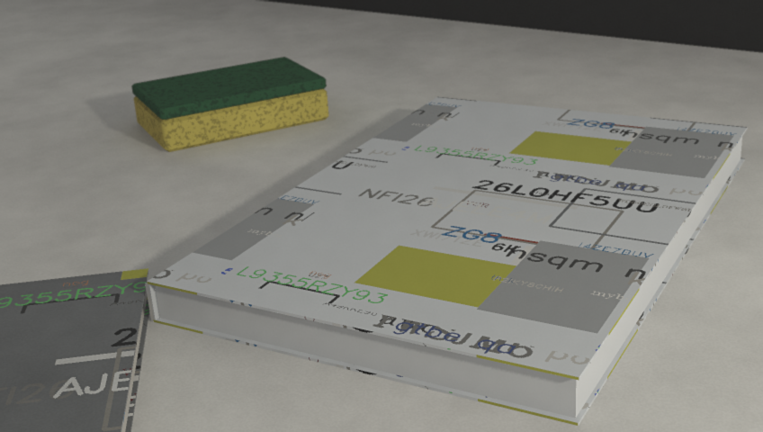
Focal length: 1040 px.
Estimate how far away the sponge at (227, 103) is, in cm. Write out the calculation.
Actual size ≈ 10.6 cm
Opposite edges: (137, 120), (324, 86)
Size in pixels = √((324 − 137)² + (120 − 86)²) = 190 px
Distance = focal length × actual size / size in pixels = 1040 × 10.6 / 190 = 58.0 cm
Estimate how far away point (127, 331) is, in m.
0.34
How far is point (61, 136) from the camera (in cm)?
58.0
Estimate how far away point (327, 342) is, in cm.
33.7
